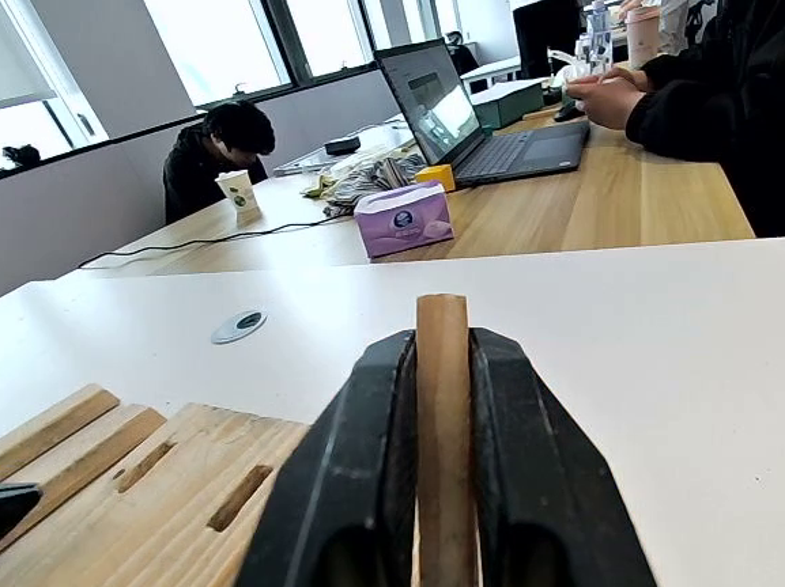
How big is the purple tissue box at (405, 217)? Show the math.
Real span: about 11.7 cm
Opposite edges: (360, 229), (446, 208)
Span in pixels = sqrt((446 - 360)^2 + (229 - 208)^2) = 89 px
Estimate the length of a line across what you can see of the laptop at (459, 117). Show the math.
Real span: about 33.6 cm
Opposite edges: (384, 75), (554, 172)
Span in pixels = sqrt((554 - 384)^2 + (172 - 75)^2) = 196 px
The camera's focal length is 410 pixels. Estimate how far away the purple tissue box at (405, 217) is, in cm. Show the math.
Distance from the camera = focal length * real span / span in pixels = 410 * 11.7 / 89 = 53.9 cm
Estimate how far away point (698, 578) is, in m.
0.161
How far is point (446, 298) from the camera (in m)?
0.093
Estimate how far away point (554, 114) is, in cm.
109.7
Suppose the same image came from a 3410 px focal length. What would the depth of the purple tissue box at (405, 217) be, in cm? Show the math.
Distance from the camera = focal length * real span / span in pixels = 3410 * 11.7 / 89 = 448.3 cm
